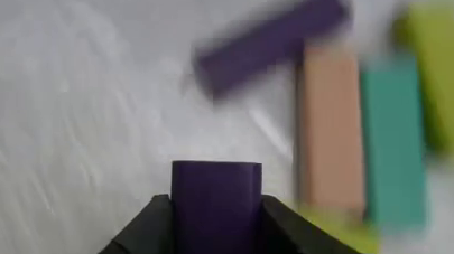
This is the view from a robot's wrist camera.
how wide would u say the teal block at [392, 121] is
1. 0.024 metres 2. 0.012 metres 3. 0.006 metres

1.

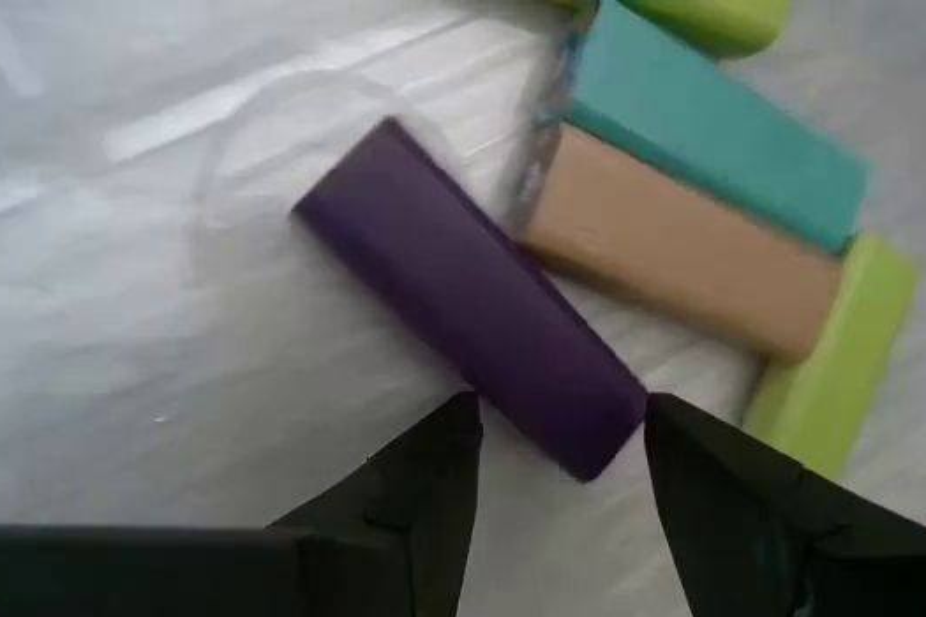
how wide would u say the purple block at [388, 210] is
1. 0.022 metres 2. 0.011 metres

1.

